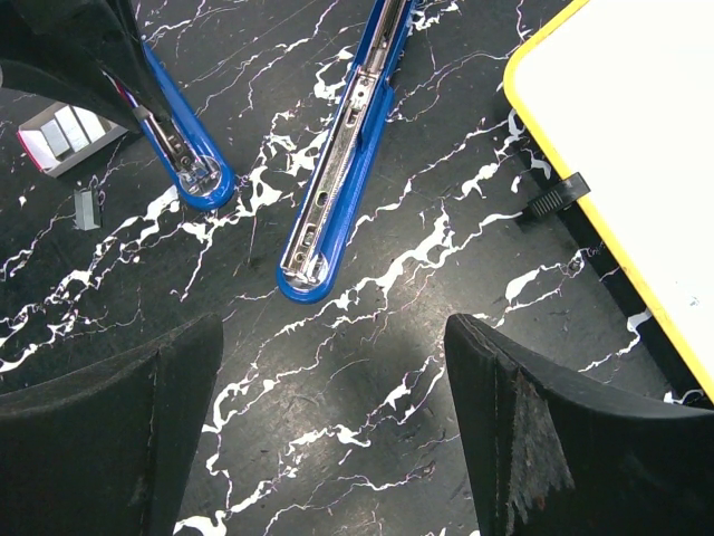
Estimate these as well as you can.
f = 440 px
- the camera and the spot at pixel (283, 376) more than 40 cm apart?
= No.
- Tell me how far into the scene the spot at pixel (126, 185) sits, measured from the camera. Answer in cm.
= 30.1
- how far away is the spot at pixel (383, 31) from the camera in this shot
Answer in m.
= 0.278
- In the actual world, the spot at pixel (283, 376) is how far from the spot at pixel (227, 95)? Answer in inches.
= 7.7
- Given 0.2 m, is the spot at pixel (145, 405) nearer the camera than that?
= Yes.
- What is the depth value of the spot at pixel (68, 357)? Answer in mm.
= 285
